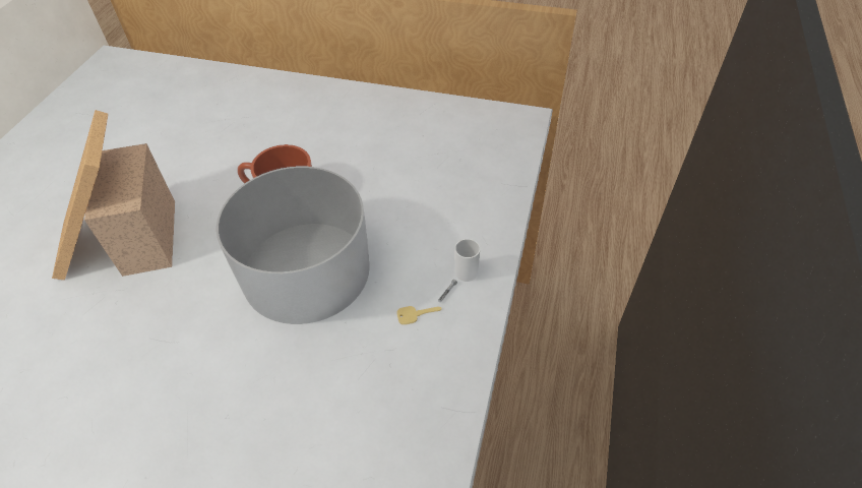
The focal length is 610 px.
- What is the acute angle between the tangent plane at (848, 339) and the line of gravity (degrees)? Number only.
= 0
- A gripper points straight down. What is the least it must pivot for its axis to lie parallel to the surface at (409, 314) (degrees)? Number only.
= 90
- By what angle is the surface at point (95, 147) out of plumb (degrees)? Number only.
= 56
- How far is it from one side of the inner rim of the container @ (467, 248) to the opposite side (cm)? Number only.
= 3.0
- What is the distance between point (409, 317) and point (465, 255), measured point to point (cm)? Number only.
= 11.4
